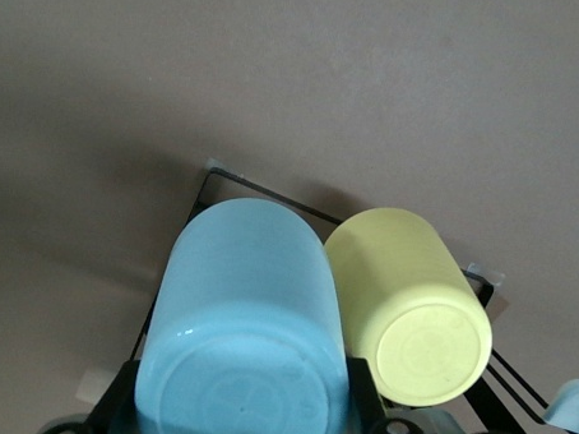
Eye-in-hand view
What's the camera depth reading for the yellow cup located at (408,323)? (in inches)
=> 7.9 inches
Estimate, in the real 3D scene, the distance from the spot at pixel (199,139) to the yellow cup located at (408,323). (in inches)
=> 7.8 inches
Please determine how far apart the spot at pixel (107,133) and the spot at pixel (490,313) are. (in inches)
=> 12.4 inches
How much distance separates the camera from the spot at pixel (472,373)? (in inches)
=> 8.2 inches
